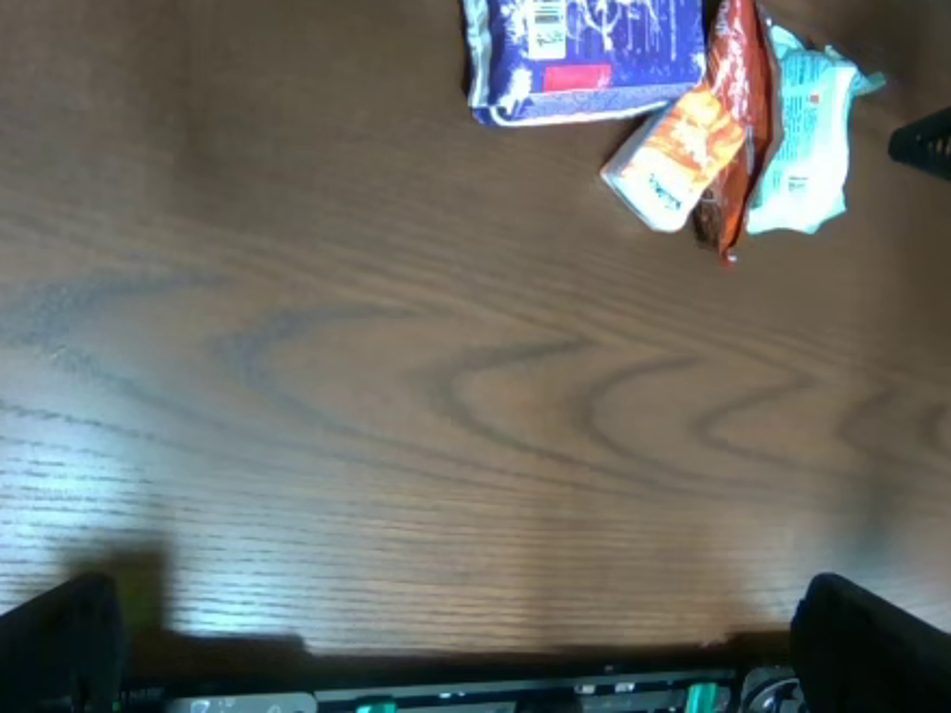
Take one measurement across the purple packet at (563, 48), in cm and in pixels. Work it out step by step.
True size ≈ 12.6 cm
Endpoints: (469, 48), (705, 48)
Apparent size = 705 - 469 = 236 px
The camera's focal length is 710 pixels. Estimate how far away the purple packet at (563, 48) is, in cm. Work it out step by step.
Distance = focal length × true size / apparent size = 710 × 12.6 / 236 = 37.9 cm
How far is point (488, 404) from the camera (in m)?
0.413
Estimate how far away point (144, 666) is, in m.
0.352
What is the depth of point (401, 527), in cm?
40.1
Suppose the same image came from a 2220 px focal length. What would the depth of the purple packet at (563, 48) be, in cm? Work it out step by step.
Distance = focal length × true size / apparent size = 2220 × 12.6 / 236 = 118.5 cm
